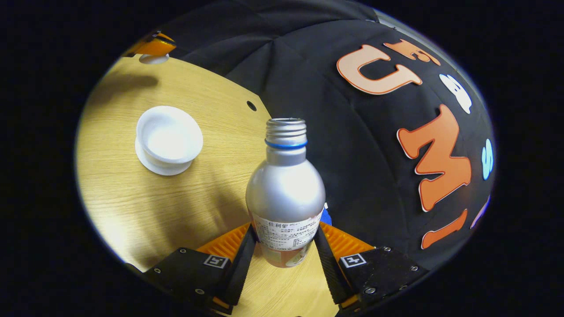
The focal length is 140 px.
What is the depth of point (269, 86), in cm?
58.6
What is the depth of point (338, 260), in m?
0.067
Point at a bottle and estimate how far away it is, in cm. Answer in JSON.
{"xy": [284, 198], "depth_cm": 8.2}
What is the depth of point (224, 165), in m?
0.293
